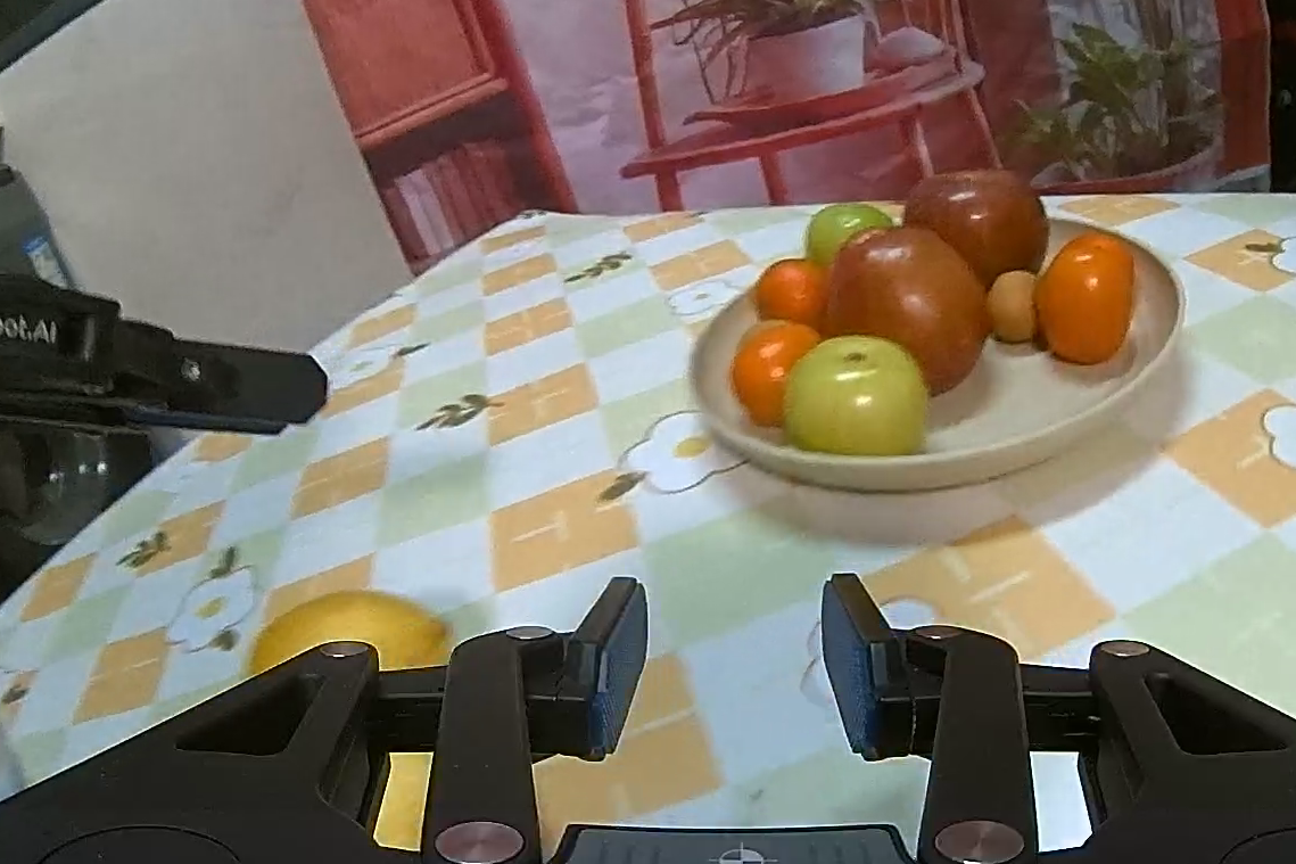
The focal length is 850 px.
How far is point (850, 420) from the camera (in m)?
0.26
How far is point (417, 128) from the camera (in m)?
0.87
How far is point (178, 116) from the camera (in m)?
1.05
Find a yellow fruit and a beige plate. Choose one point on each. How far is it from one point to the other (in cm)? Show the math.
Yellow fruit: at (1013, 295), depth ~ 31.4 cm
Beige plate: at (1020, 408), depth ~ 29.0 cm
Offset across the image ~ 4.3 cm
Depth offset = 31.4 - 29.0 = 2.4 cm
Straight-line distance = sqrt(offset across the image**2 + depth offset**2) = sqrt(4.3**2 + 2.4**2) = 4.9 cm
